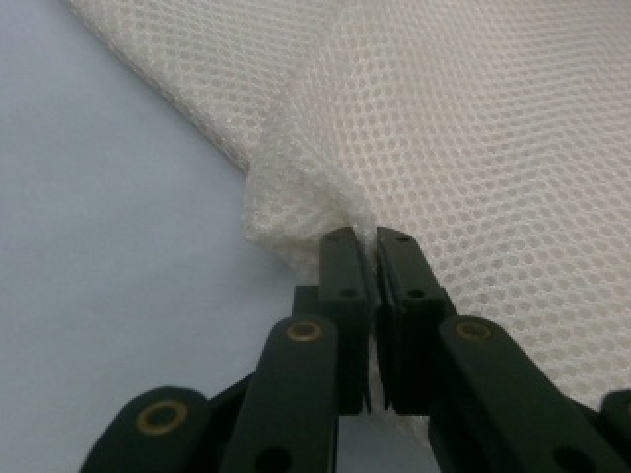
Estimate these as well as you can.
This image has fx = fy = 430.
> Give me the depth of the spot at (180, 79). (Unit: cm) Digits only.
12.2
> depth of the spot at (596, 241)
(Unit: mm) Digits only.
122
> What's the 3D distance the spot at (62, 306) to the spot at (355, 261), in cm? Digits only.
8.2
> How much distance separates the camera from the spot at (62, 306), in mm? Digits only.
115
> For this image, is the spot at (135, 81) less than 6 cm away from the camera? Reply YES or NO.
NO
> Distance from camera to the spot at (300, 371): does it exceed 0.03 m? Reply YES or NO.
YES
